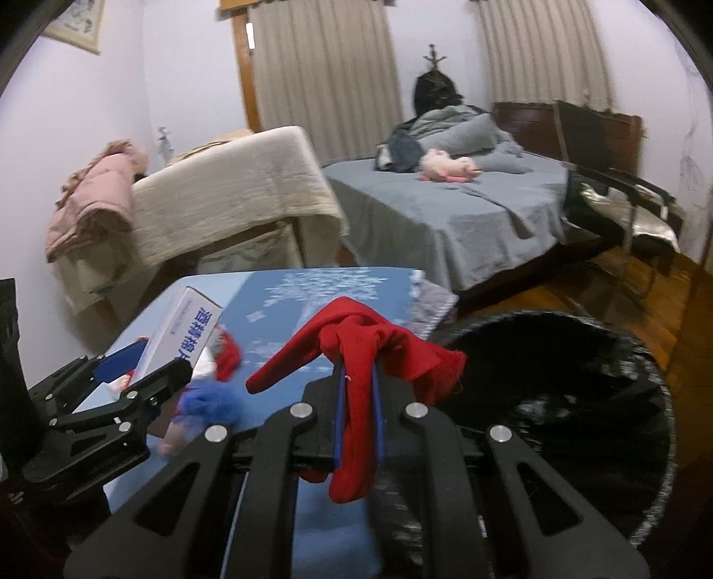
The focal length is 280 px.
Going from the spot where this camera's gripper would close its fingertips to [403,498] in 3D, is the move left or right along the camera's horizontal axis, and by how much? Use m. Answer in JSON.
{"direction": "right", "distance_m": 0.033}

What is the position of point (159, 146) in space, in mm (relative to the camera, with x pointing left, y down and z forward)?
(1879, -1384, 1799)

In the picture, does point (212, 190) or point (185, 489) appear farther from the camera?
point (212, 190)

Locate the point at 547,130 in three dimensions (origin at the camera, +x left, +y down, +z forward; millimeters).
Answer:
(-1755, -1493, 1732)

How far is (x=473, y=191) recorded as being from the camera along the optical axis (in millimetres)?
950

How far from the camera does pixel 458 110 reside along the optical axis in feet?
4.328

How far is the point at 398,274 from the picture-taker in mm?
463

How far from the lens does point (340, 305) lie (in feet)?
0.458

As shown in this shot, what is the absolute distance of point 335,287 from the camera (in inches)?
17.89

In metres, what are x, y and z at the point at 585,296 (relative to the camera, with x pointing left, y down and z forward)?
(-1.105, 0.023, 0.984)

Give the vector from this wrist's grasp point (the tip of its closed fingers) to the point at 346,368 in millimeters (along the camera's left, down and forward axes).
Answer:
(6, -6, -22)

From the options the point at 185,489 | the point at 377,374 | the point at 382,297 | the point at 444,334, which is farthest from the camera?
the point at 382,297

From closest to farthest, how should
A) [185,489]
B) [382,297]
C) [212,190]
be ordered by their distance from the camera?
1. [185,489]
2. [382,297]
3. [212,190]

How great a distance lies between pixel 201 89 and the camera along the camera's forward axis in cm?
172.7

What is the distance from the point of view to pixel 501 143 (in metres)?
1.356

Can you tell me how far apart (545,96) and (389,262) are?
90.72 inches

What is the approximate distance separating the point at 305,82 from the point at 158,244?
2290mm

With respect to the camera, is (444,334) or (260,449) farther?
(444,334)

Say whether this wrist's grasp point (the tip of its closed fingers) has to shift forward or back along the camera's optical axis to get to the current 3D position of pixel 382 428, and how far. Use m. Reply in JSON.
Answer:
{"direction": "back", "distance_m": 0.056}

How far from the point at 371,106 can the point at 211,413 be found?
2.936 metres

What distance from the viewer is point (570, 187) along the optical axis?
0.854 metres

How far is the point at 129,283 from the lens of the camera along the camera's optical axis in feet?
4.290

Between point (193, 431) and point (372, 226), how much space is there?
1221mm

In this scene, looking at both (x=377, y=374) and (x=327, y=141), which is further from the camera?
(x=327, y=141)

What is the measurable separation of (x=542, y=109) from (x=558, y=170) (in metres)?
0.999

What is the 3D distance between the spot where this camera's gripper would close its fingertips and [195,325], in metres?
0.108

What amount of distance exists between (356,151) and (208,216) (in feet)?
7.384
